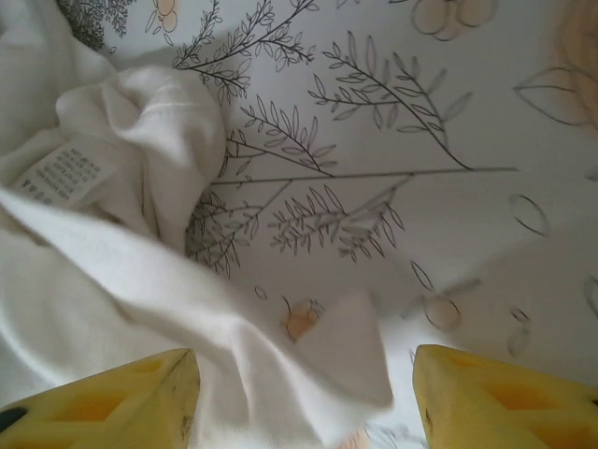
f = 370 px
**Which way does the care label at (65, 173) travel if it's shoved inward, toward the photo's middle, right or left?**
Right

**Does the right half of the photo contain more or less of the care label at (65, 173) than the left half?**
Less

